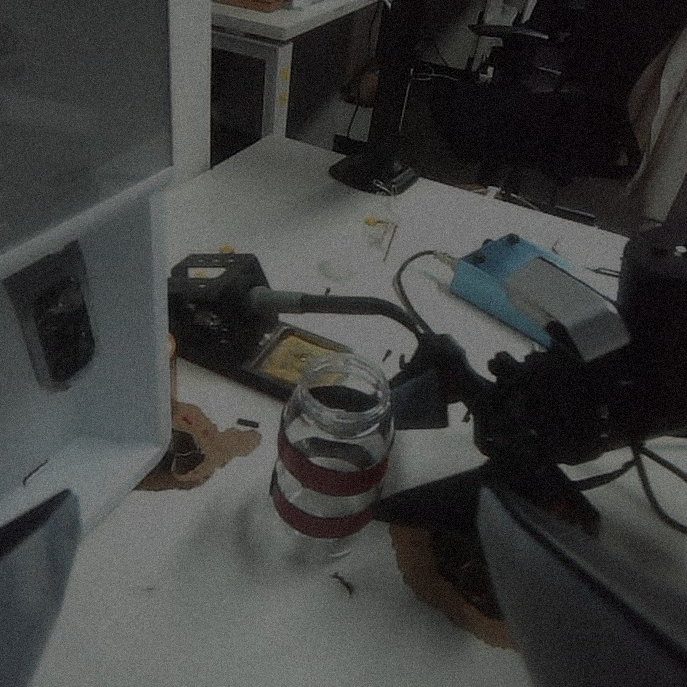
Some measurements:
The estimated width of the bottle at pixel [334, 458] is 60mm.
